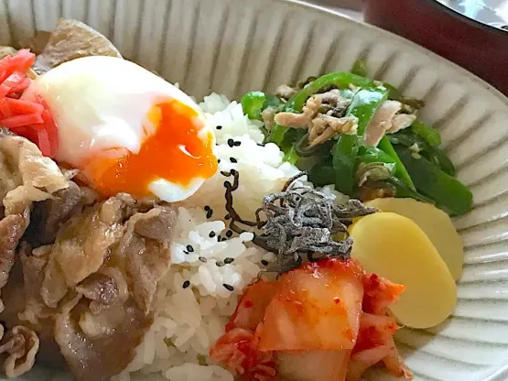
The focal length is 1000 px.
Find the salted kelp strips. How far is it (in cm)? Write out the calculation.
Pixel: (298, 223)
Opposite edges: (227, 212), (373, 212)
Span in the image = 373 - 227 = 146 px
Actual span: about 4.1 cm
Depth = focal length * actual span / span in the image = 1000 * 4.1 / 146 = 28.1 cm
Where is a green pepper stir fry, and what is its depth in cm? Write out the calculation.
Pixel: (362, 141)
Opposite edges: (246, 93), (471, 194)
Span in the image = sqrt((471 - 246)^2 + (194 - 93)^2) = 247 px
Actual span: about 7.7 cm
Depth = focal length * actual span / span in the image = 1000 * 7.7 / 247 = 31.2 cm
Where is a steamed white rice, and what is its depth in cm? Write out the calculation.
Pixel: (210, 255)
Opposite edges: (174, 379), (251, 121)
Span in the image = sqrt((251 - 174)^2 + (379 - 121)^2) = 269 px
Actual span: about 7.9 cm
Depth = focal length * actual span / span in the image = 1000 * 7.9 / 269 = 29.4 cm
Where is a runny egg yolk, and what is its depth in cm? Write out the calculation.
Pixel: (157, 155)
Opposite edges: (92, 184), (210, 132)
Span in the image = sqrt((210 - 92)^2 + (184 - 132)^2) = 129 px
Actual span: about 3.8 cm
Depth = focal length * actual span / span in the image = 1000 * 3.8 / 129 = 29.5 cm
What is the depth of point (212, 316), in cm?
29.1
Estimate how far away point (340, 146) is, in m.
0.31
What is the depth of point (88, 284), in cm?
26.7
